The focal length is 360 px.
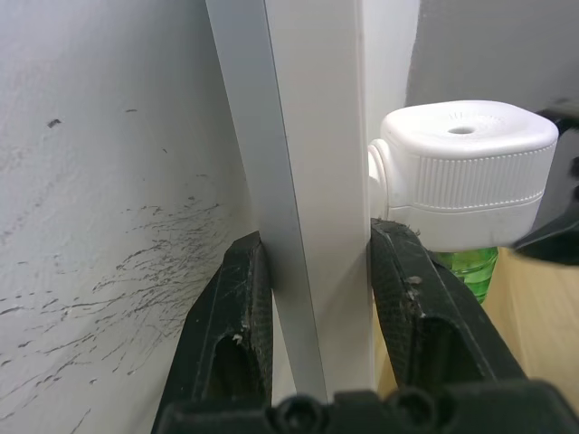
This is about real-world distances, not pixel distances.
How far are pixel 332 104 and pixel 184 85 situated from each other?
0.139ft

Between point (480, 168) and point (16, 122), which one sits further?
point (480, 168)

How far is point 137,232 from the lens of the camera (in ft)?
0.290

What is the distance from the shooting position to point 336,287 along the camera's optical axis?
0.090 m

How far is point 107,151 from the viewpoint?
0.255ft

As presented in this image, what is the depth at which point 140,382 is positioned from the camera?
3.91 inches

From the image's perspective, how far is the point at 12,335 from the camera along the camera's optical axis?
0.219 feet

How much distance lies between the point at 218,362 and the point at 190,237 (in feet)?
0.164

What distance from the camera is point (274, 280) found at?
9.5 centimetres

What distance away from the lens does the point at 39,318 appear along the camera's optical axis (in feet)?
0.232

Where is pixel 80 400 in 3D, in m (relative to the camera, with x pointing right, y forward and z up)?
(-0.049, 0.083, -0.043)

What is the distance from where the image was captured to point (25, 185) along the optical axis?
0.210 ft

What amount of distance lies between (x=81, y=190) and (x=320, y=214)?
0.167ft

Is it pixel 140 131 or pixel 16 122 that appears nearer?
pixel 16 122

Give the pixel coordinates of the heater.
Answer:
(465,162)

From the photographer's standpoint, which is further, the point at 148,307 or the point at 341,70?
the point at 148,307

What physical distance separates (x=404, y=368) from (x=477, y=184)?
52mm

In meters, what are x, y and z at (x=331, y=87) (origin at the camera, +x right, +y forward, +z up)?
(0.008, 0.069, 0.025)
